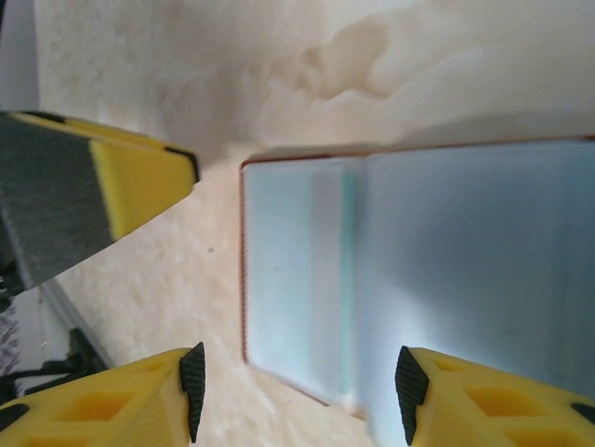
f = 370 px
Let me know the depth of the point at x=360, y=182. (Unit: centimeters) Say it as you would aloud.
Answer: Thirteen centimetres
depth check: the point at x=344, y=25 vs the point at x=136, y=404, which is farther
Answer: The point at x=344, y=25
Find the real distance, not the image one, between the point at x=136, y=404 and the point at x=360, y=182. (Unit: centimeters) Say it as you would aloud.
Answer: Nine centimetres
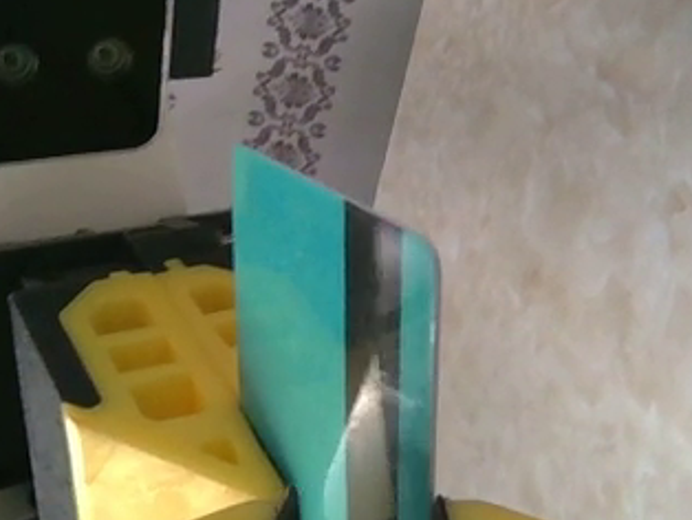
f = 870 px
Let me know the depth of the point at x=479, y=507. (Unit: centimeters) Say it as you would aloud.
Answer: Nine centimetres
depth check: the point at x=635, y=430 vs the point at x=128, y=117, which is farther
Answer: The point at x=635, y=430
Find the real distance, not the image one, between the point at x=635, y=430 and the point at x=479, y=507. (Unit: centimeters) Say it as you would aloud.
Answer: Thirty centimetres
